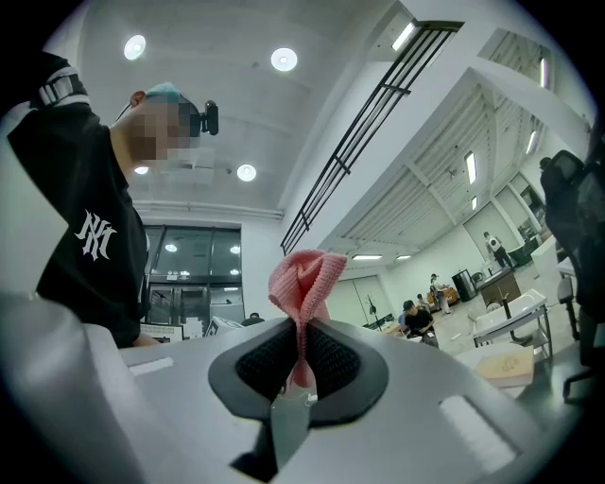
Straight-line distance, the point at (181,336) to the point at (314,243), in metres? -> 2.56
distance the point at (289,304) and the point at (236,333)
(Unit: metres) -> 0.04
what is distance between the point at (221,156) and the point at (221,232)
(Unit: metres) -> 2.28
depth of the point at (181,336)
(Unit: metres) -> 1.01
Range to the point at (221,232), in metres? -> 4.25
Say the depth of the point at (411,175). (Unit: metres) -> 1.95
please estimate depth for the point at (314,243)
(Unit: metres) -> 2.90
